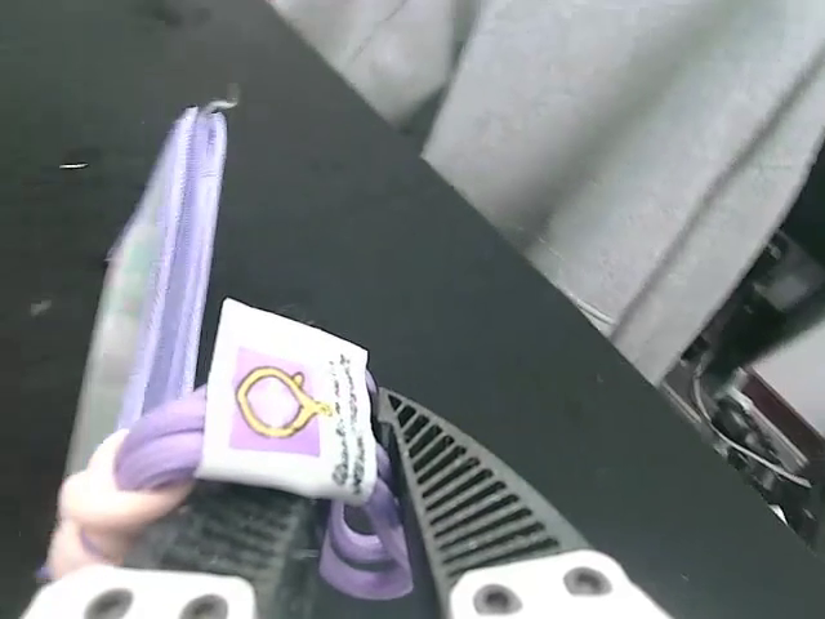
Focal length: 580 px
How wide is the tag, so I know how far to open the claw? Use inches. Number only. 1
Tell me the distance from the viewpoint to the tag. Use inches. Number only. 4
